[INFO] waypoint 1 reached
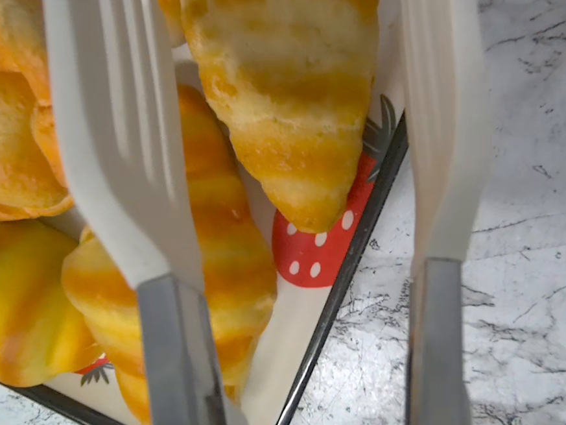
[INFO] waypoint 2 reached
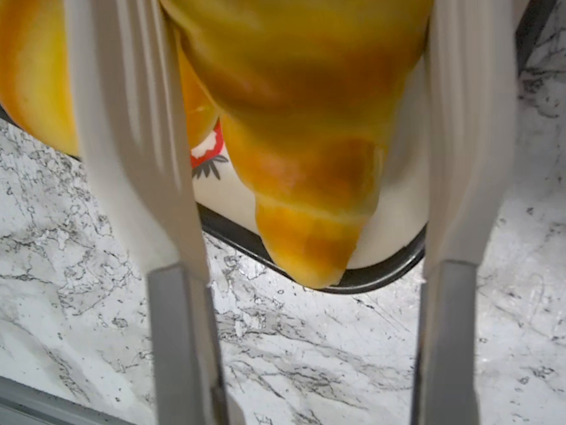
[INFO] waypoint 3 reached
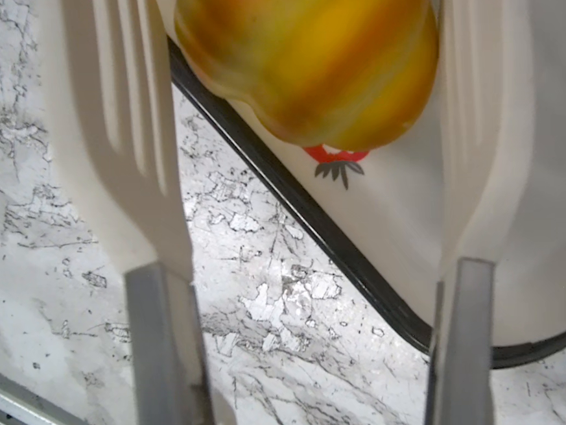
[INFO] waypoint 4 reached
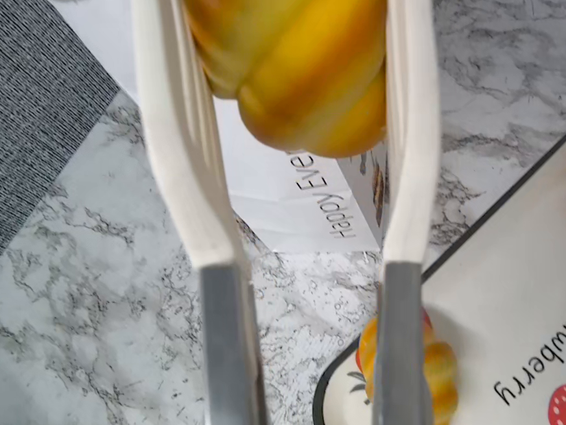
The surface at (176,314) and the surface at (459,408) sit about 28.5 centimetres from each other.
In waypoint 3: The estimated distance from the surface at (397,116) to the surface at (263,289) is 8.6 centimetres.
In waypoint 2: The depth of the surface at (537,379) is 15.0 centimetres.
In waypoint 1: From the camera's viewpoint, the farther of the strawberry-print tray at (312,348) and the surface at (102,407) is the surface at (102,407).
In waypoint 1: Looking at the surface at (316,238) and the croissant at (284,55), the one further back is the surface at (316,238).
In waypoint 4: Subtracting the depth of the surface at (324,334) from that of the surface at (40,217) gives 22.8 centimetres.
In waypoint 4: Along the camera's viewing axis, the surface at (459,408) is 30.3 centimetres out.
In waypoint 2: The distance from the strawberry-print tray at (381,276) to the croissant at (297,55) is 7.6 centimetres.
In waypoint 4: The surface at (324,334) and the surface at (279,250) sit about 9.1 centimetres from each other.
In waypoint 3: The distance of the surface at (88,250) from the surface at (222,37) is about 11.9 centimetres.
